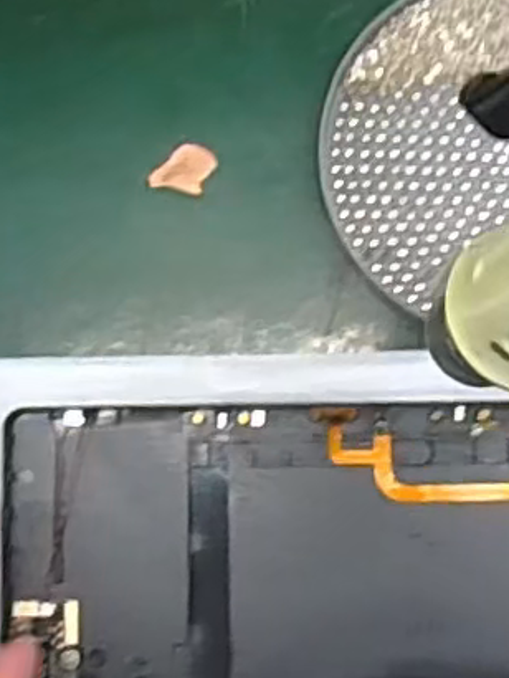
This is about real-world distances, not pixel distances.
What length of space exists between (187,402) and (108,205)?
2.75 inches

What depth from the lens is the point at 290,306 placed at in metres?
0.318

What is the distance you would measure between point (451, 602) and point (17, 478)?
0.142 meters

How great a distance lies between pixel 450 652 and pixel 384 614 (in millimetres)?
23

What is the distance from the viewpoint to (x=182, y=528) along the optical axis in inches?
12.36

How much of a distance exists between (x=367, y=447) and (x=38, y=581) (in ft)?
0.366

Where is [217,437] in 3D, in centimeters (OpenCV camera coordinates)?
(-1.2, 3.1, 31.5)

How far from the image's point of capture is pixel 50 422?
12.51 inches

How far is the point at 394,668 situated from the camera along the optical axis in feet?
1.014

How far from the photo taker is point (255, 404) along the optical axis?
1.031ft

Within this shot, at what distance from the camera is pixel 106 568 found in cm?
31.6

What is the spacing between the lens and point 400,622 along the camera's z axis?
31.1 cm

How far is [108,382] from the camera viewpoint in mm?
319

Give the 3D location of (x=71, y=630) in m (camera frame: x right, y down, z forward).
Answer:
(-0.057, 0.091, 0.314)

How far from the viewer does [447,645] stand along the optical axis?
0.309m

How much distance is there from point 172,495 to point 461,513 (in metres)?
0.091

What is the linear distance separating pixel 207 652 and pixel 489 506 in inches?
3.90

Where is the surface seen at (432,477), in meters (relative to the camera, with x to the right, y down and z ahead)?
(0.056, 0.043, 0.311)
